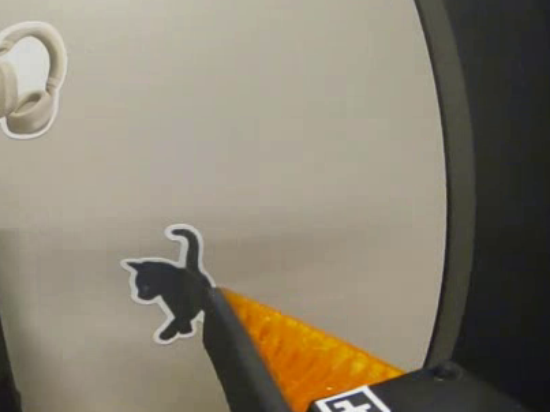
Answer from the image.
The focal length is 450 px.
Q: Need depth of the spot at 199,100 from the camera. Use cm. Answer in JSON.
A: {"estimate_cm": 17.0}
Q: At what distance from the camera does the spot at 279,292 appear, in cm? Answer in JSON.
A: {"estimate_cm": 19.1}
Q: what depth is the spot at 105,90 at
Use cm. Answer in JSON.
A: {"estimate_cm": 16.1}
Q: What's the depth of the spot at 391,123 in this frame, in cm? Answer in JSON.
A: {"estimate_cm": 18.9}
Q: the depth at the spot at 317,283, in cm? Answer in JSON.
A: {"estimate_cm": 19.3}
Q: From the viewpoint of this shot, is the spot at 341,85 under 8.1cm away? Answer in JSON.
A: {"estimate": false}
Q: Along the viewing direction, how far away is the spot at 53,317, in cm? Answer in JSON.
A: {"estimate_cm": 17.4}
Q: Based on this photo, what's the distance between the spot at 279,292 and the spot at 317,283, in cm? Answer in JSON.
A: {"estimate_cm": 1.7}
